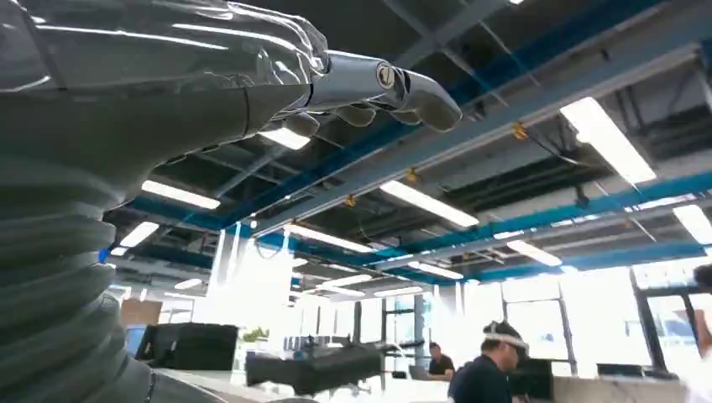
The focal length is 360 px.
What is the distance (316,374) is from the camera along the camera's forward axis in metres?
0.40

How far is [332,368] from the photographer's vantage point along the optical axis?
0.41 m
